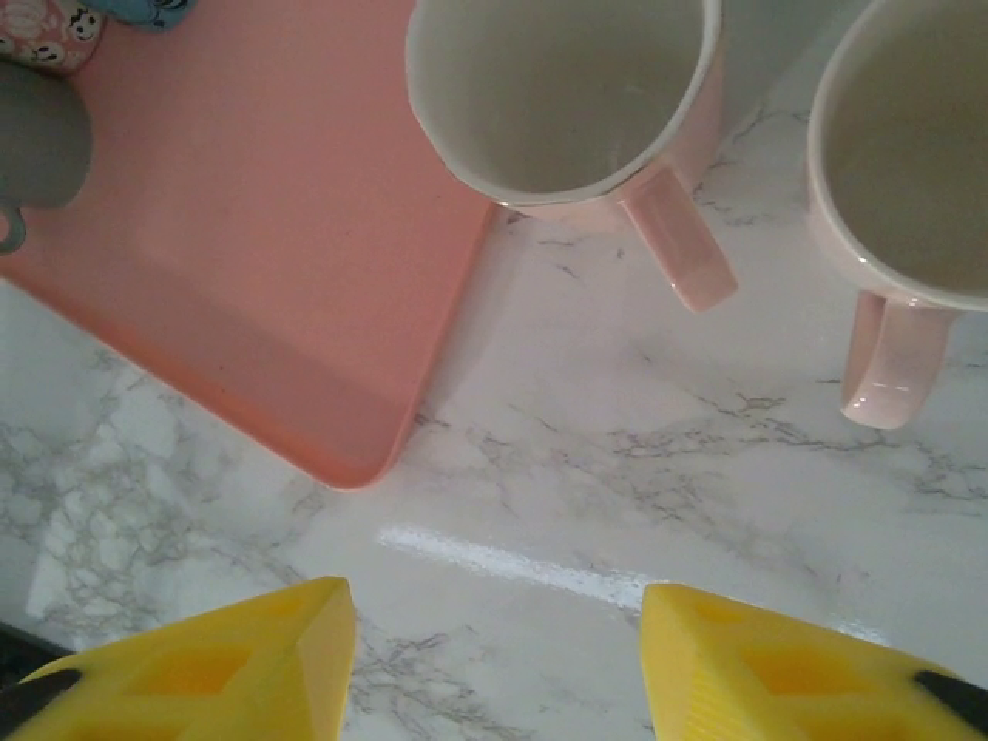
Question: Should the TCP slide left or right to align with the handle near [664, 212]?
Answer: right

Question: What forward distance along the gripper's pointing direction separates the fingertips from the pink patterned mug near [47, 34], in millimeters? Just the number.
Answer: 318

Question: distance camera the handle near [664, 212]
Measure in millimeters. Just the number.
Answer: 157

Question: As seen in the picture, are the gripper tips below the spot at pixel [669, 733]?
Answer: no

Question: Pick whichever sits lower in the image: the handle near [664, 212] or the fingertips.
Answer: the fingertips

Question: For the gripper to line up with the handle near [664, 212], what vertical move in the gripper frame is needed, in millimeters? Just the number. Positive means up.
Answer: +45

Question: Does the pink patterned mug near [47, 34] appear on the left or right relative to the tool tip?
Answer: left

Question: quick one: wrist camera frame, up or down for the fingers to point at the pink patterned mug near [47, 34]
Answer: up

